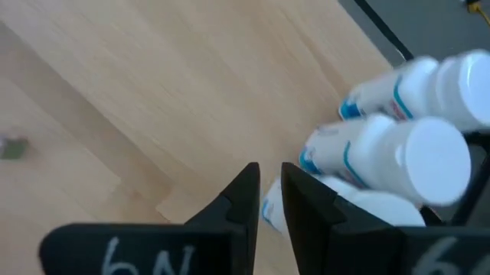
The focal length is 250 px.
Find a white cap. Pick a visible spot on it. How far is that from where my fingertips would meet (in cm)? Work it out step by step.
Where the fingertips would meet: at (268, 181), depth: about 10.9 cm
White cap: at (424, 170), depth: about 10.9 cm
Ahead = object depth - fingertip depth = 10.9 - 10.9 = 0.0 cm
Right of the fingertips: about 6.9 cm
Down from the fingertips: about -0.4 cm
Distance = sqrt(ahead^2 + right^2 + down^2) = sqrt(0.0^2 + 6.9^2 + (-0.4)^2) = 6.9 cm
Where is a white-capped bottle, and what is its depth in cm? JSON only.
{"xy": [387, 205], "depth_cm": 10.5}
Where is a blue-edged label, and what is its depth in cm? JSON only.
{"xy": [307, 164], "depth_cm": 17.2}
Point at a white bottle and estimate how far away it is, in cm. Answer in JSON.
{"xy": [403, 157], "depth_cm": 10.9}
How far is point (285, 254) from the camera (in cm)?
16.7
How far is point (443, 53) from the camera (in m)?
1.496
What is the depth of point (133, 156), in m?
0.284
